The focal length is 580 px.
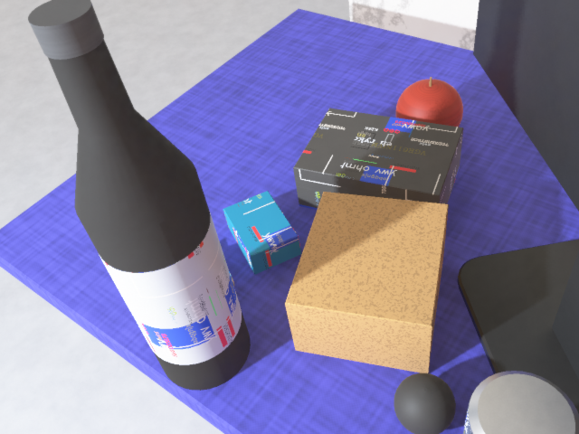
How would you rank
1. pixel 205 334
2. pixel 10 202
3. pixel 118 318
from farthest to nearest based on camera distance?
pixel 10 202
pixel 118 318
pixel 205 334

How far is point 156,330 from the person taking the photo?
40.6 centimetres

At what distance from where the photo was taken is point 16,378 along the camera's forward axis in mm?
1247

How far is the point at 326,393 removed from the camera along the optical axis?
1.471ft

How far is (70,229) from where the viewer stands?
0.615 meters

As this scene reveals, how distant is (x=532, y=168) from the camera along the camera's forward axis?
0.590 m

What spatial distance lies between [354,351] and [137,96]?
1.690 m

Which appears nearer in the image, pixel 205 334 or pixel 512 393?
pixel 512 393

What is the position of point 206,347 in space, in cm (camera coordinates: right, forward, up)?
(-6.0, 42.6, -9.5)

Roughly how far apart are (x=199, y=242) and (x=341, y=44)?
52.3 cm

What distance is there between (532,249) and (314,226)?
19.5cm

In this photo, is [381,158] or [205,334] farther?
[381,158]

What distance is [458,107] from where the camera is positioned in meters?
0.598

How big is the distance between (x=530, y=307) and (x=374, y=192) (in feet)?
0.545

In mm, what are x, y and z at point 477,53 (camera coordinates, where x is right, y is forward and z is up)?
(188, 582, 164)

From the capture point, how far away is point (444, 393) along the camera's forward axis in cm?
39.6

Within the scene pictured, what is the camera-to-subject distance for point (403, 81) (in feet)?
2.379
